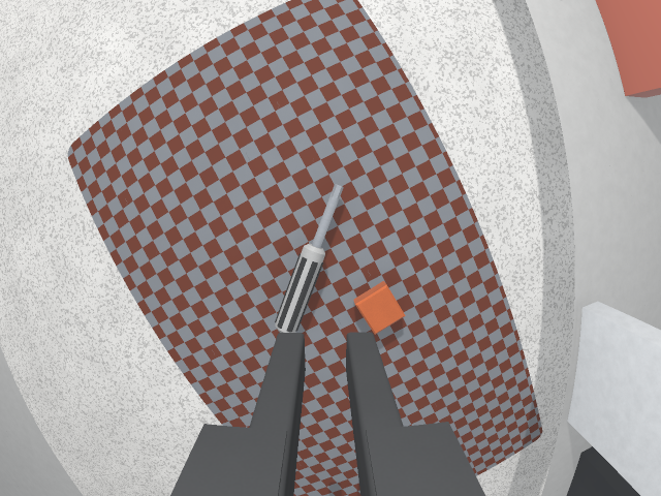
1. Point (33, 337) and the screwdriver at (306, 273): distance?
0.335 metres
2. Estimate the distance from the camera to the screwdriver at (306, 273).
0.252 metres
3. Is point (238, 297) nearer than 0.2 metres to the camera or not?
no
4. Find the distance between point (383, 153) and the block at (379, 307).
0.121 metres
5. Estimate the true distance between point (397, 381) and point (52, 332).
0.367 metres
